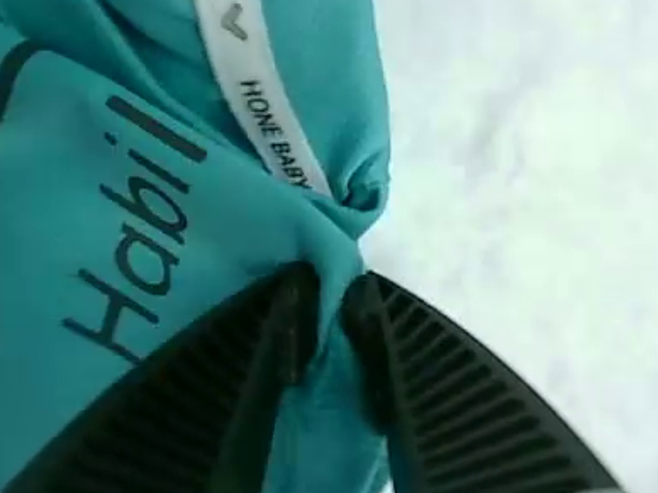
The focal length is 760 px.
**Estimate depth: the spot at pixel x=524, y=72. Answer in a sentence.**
From the viewpoint of this photo, the spot at pixel x=524, y=72 is 14 centimetres away.

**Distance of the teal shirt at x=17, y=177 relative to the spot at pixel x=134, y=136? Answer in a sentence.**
The distance of the spot at pixel x=134, y=136 from the teal shirt at x=17, y=177 is about 2 centimetres.

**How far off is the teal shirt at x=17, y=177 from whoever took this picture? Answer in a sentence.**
The depth of the teal shirt at x=17, y=177 is 13 centimetres.

